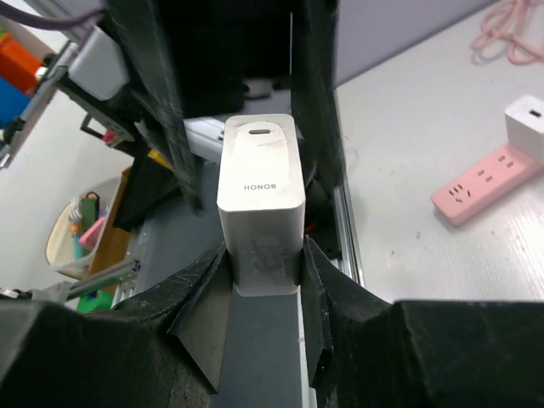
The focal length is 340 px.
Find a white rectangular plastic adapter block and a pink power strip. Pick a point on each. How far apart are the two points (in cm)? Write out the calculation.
White rectangular plastic adapter block: pixel (261, 195), depth ~ 10.7 cm
Pink power strip: pixel (507, 167), depth ~ 38.9 cm
Difference in the image plane ~ 27.8 cm
Depth difference = 38.9 - 10.7 = 28.2 cm
Distance = sqrt(difference in the image plane**2 + depth difference**2) = sqrt(27.8**2 + 28.2**2) = 39.6 cm
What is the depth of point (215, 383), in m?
0.109
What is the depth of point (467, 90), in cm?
51.3
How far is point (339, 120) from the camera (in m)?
0.645
